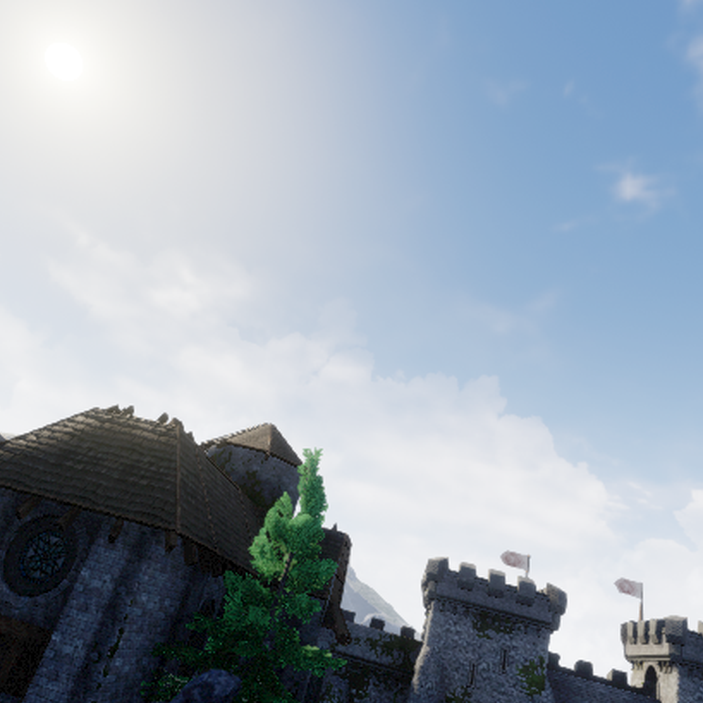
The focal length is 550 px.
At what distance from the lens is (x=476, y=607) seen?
151 feet

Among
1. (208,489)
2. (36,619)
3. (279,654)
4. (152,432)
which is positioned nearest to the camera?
(36,619)

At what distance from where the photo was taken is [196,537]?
600 inches

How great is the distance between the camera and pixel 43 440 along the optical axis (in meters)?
16.2

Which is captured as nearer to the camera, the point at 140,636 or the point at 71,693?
the point at 71,693

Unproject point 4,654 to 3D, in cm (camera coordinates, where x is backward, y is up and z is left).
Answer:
(-1317, -732, 840)

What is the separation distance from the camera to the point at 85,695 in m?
12.5

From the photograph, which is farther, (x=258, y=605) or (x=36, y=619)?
(x=258, y=605)

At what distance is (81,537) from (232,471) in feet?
43.4

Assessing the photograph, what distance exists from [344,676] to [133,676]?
129ft

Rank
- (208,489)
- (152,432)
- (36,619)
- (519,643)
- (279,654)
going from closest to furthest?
(36,619) → (279,654) → (152,432) → (208,489) → (519,643)

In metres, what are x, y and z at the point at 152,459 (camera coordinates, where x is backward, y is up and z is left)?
(-15.88, -3.14, 5.78)

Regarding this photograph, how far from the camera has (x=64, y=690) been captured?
1239 centimetres

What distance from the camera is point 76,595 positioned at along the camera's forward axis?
13364mm

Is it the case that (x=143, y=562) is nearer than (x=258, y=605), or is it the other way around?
(x=143, y=562)

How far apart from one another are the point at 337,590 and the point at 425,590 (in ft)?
99.6

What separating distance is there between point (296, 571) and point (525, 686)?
37.6m

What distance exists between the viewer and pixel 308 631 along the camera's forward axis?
76.6 feet

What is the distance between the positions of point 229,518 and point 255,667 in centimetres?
621

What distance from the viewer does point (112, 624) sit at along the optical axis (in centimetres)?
1316

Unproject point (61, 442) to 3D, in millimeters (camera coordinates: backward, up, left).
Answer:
(-16265, -2701, 8592)

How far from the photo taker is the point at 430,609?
47.6 metres

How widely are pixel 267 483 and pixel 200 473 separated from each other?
9.93 meters
